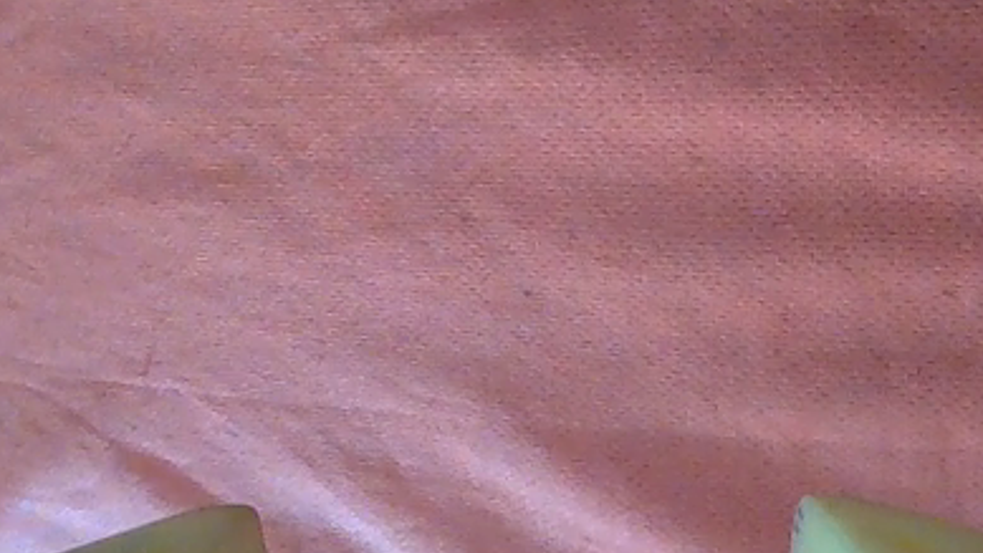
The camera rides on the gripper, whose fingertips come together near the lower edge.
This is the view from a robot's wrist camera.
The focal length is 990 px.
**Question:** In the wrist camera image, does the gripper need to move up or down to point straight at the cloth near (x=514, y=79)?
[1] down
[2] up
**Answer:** [2]

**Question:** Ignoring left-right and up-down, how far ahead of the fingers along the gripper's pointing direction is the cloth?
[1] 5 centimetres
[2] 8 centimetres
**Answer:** [2]

